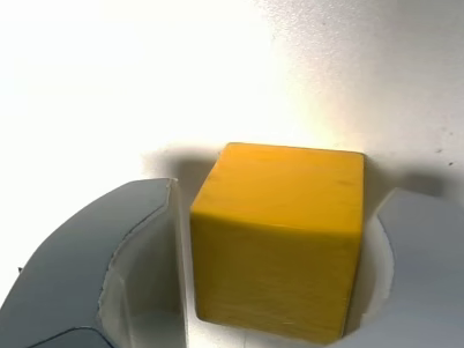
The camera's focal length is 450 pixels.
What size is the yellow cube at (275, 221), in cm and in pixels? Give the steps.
Physical size ≈ 5.3 cm
Opposite edges: (267, 331), (282, 147)
Size in the image = sqrt((282 - 267)^2 + (331 - 147)^2) = 185 px
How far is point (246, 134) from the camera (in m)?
0.138
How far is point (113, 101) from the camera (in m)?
0.147
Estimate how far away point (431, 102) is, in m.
0.116
